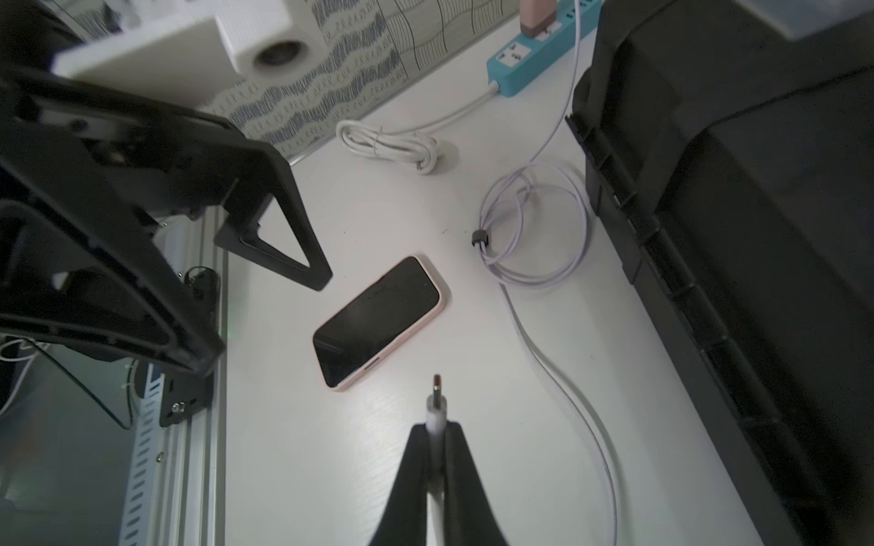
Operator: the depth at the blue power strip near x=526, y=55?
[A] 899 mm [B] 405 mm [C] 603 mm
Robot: [B] 405 mm
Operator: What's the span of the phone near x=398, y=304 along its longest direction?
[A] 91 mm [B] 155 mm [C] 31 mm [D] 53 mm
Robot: [B] 155 mm
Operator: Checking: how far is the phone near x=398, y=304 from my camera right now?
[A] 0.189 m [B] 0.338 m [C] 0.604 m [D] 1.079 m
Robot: [B] 0.338 m
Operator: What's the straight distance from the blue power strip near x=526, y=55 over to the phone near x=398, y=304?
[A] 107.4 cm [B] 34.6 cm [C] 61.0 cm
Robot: [B] 34.6 cm
